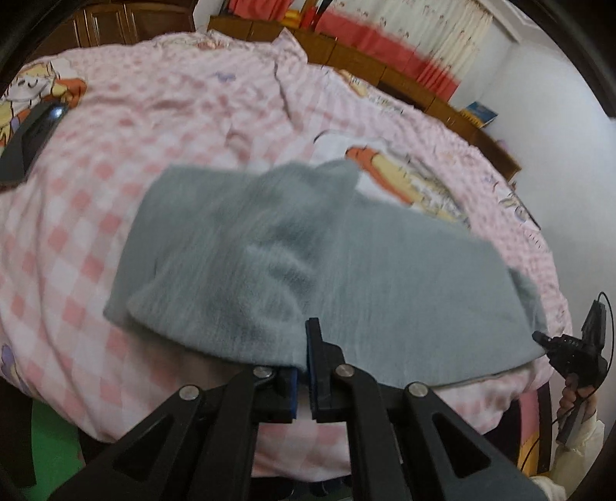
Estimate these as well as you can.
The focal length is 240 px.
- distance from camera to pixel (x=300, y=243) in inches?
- about 5.1 inches
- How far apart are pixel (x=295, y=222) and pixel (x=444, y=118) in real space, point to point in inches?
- about 104.6 inches
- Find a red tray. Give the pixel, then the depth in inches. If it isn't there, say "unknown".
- unknown
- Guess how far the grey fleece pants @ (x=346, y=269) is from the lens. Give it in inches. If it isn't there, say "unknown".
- about 6.7 inches
